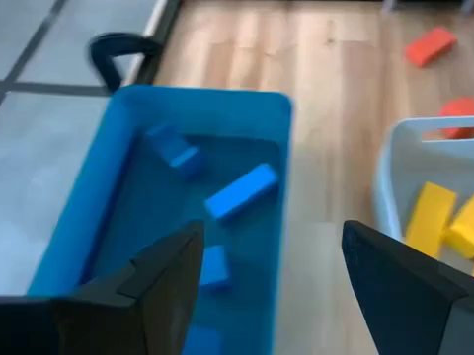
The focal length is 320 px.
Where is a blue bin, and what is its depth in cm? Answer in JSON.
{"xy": [132, 201], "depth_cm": 34.0}
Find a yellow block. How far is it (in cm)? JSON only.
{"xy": [435, 201], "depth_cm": 29.8}
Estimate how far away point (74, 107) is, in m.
1.541
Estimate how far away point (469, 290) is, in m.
0.062
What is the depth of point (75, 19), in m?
1.904
